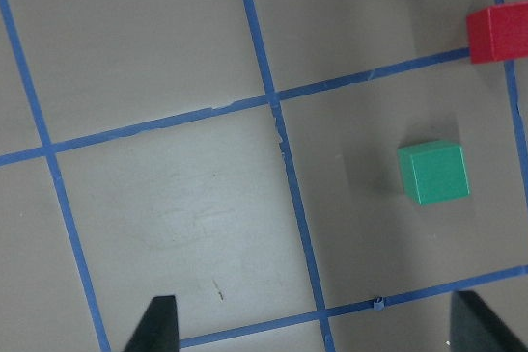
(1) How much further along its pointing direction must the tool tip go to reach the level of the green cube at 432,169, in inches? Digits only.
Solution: 10.1
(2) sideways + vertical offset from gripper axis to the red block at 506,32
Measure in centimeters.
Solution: 19.2 right / 12.8 up
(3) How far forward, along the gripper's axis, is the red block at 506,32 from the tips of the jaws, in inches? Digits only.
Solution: 10.2
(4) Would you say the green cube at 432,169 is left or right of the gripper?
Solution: right
